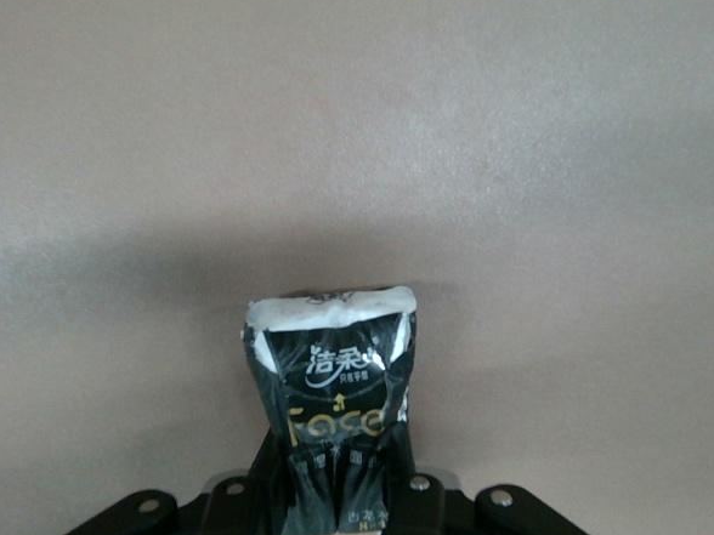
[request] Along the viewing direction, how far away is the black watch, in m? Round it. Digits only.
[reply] not in the image
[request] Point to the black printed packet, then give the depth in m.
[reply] (338, 390), 0.13 meters
